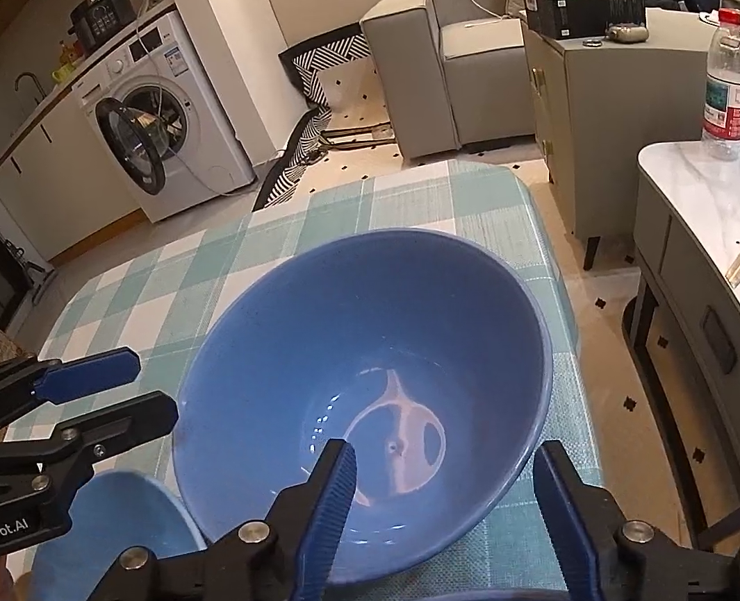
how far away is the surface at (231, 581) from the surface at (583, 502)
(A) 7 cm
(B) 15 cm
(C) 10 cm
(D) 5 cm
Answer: A
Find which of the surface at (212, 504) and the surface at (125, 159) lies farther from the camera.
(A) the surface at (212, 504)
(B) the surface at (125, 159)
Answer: B
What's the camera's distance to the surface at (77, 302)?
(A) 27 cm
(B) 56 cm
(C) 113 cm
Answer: B
